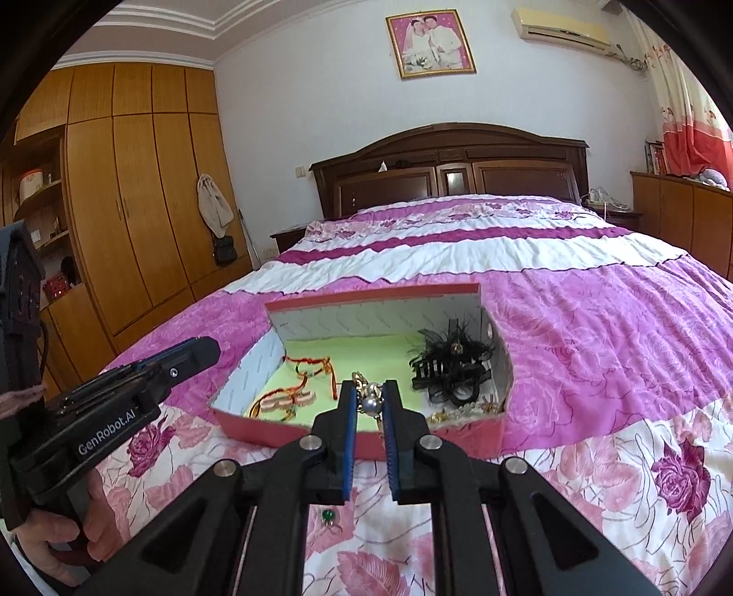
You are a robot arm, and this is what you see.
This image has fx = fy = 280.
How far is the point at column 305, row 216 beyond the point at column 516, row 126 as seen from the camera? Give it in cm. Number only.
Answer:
76.9
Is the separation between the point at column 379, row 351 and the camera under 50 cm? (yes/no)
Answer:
yes
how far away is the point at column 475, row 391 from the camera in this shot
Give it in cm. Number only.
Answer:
23.8
